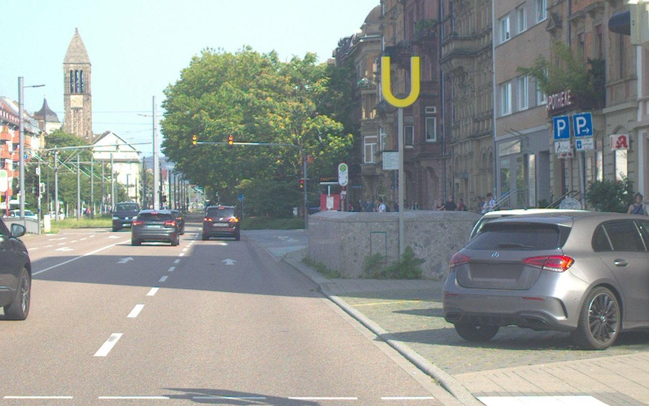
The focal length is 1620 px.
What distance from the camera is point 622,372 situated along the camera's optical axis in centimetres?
1450

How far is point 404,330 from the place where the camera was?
19.4 metres

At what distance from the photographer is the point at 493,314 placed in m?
16.7

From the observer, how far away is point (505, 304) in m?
16.4

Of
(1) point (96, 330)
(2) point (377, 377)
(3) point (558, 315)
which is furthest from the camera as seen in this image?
(1) point (96, 330)

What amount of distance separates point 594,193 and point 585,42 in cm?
574

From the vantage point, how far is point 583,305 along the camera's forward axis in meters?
16.3

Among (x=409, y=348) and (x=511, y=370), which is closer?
(x=511, y=370)

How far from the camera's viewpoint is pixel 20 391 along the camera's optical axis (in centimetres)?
1305

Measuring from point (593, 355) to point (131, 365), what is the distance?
15.2ft

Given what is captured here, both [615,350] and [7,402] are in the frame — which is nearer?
[7,402]

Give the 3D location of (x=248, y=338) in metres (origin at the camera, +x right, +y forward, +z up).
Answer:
(-0.86, 18.40, -1.53)

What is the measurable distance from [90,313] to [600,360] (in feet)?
29.3

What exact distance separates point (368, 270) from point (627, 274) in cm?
1618

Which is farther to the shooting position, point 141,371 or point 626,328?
point 626,328

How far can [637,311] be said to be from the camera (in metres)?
16.8

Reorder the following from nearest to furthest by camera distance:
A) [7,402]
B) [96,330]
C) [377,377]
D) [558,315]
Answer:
[7,402]
[377,377]
[558,315]
[96,330]

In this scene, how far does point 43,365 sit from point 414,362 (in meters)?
3.55

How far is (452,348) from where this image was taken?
1693cm

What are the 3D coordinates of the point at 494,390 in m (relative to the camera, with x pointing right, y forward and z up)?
(1.35, 12.86, -1.48)

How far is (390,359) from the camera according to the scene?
1602 centimetres

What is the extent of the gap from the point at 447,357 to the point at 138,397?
13.6 feet

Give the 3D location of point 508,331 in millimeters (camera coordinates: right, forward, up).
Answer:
(2008, 17688, -1398)
